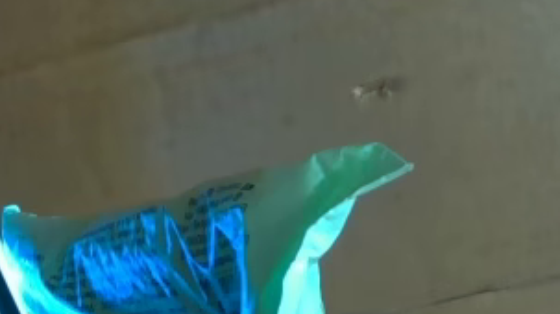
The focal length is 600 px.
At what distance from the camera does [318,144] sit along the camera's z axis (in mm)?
246

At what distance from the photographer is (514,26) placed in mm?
232

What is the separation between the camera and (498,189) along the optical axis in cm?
24.7

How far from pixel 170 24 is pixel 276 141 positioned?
63 mm

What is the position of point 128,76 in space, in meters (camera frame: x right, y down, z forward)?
(-0.062, -0.033, 0.242)

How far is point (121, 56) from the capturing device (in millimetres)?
241

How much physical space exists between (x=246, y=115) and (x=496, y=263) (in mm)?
121

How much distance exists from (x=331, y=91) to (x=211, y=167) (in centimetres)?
5.9

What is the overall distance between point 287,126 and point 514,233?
0.342ft

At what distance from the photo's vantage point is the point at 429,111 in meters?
0.241

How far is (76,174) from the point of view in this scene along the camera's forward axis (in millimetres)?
252

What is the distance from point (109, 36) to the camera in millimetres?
239

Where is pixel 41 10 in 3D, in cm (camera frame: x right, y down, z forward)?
(-9.6, -5.9, 23.8)

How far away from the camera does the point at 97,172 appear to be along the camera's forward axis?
252 millimetres

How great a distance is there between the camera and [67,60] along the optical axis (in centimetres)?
24.2

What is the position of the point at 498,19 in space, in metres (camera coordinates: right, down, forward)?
(0.084, -0.053, 0.232)

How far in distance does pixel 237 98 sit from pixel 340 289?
93mm

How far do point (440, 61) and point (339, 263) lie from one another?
93mm
